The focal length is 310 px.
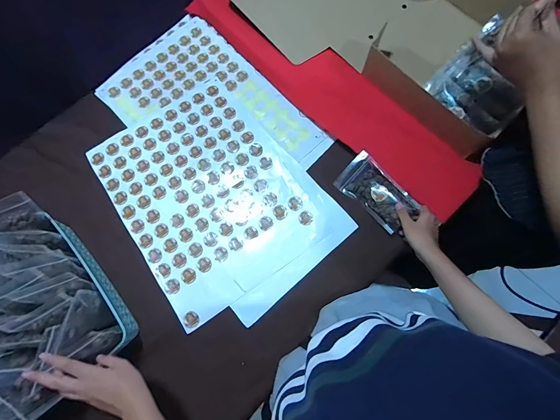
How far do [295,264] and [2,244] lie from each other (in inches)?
20.50

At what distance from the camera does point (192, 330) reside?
604mm

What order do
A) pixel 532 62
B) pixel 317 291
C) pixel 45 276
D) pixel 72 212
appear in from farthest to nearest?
pixel 72 212 → pixel 317 291 → pixel 45 276 → pixel 532 62

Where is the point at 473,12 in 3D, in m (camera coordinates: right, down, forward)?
(0.454, -0.464, 0.719)

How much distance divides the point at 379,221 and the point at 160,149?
1.698 feet

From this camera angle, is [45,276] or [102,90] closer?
[45,276]

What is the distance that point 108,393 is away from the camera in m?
0.428

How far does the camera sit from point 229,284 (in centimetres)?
63.0

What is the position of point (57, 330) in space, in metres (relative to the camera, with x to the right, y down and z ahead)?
(-0.347, 0.187, 0.476)

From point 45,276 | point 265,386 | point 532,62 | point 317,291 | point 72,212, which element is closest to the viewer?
point 532,62

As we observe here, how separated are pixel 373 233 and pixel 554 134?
0.326 metres

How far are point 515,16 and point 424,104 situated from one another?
0.198 metres

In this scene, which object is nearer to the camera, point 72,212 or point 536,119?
point 536,119

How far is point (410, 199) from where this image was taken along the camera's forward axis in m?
0.619

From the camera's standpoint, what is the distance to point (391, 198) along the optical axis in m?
0.633

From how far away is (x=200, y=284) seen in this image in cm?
63.2

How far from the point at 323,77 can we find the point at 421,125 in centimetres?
25.5

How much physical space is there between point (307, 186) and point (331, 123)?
21.7 centimetres

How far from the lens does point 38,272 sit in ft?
1.641

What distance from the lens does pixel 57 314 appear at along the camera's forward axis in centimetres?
49.9

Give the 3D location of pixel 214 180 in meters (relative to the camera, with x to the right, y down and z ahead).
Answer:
(-0.148, -0.067, 0.685)

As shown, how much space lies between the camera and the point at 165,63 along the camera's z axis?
769 mm
